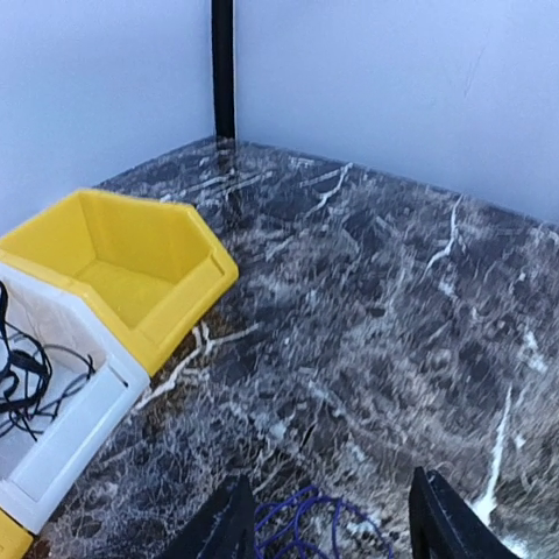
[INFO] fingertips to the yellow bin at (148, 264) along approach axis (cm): 25.1
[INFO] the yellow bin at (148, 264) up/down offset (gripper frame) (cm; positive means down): 3.6
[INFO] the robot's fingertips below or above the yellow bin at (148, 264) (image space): below
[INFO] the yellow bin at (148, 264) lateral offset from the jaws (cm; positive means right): -16.2
